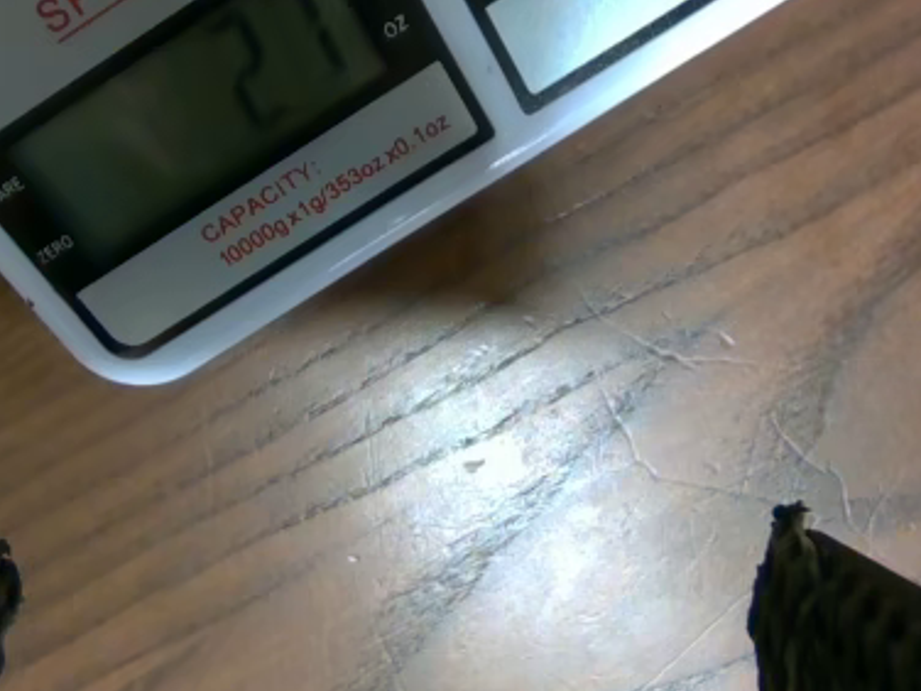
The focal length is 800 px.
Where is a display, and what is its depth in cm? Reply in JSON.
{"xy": [187, 121], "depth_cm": 11.4}
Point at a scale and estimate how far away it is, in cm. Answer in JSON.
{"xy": [199, 57], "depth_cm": 11.1}
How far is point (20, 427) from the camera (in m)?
0.143
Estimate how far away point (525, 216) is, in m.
0.140
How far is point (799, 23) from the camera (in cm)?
13.5
